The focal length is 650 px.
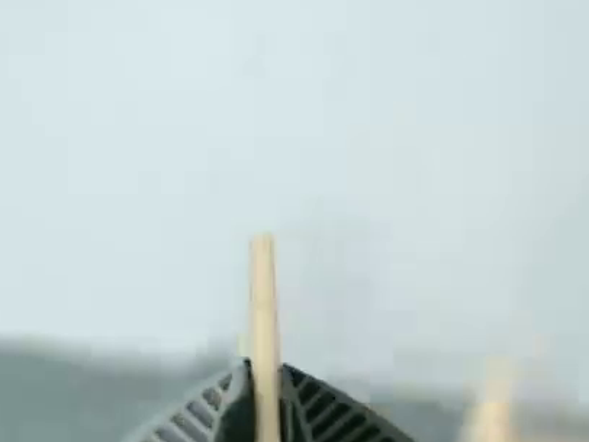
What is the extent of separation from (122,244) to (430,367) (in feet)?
0.817

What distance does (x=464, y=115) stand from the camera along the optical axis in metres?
0.388

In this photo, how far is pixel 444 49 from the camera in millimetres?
368

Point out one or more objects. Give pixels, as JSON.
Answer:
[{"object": "wooden chopstick", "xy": [264, 351]}]

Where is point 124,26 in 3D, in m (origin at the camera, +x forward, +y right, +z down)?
(0.360, -0.090, -0.102)

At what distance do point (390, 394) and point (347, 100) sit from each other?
9.00 inches

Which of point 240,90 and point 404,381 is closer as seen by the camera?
point 240,90

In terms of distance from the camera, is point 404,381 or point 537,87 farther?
point 404,381

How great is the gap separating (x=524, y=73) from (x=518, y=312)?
0.595 feet

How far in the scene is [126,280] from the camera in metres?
0.459

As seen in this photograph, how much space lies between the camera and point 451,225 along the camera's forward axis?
0.431 meters

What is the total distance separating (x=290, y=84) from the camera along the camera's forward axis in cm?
38.0

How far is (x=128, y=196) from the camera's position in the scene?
42.2 cm

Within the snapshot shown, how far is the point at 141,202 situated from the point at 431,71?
0.643 ft

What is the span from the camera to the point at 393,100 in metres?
0.384

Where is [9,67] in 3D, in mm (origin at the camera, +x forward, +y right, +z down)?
(372, -155, -83)

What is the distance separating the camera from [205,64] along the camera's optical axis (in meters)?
0.372
